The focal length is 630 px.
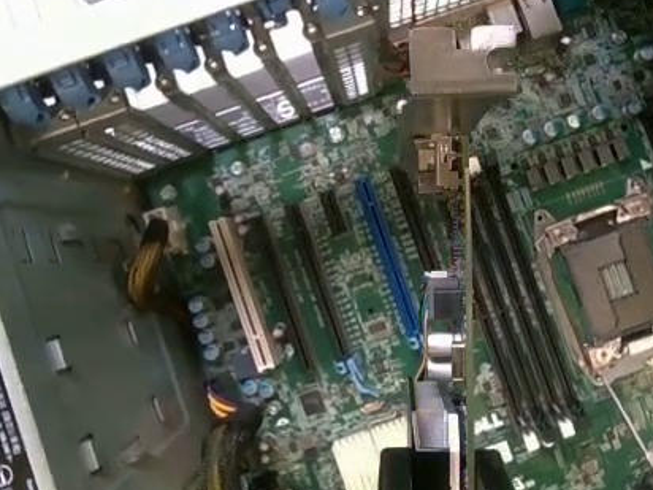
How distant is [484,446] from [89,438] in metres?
0.20

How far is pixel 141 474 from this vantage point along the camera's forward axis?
266 mm

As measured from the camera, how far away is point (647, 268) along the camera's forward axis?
328mm

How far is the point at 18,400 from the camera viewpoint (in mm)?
213

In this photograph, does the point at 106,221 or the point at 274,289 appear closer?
the point at 106,221

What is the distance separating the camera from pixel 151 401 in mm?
298

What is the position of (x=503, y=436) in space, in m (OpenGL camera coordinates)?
(0.096, -0.104, -0.333)

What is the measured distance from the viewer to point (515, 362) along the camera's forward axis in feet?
1.09

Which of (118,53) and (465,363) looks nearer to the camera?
(465,363)

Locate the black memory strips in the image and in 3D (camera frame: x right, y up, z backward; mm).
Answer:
(514, 314), at (103, -38, -336)

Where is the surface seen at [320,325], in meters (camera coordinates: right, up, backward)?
(-0.002, -0.045, -0.349)

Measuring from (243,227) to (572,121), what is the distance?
0.19 m

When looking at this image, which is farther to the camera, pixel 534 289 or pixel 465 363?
pixel 534 289

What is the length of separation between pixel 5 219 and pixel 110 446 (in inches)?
3.69

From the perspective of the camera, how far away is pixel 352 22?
24.1 cm

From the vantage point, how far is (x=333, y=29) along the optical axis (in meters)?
0.24

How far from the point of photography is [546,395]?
1.081 ft

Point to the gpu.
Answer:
(444, 314)

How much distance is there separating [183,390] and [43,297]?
4.32 inches
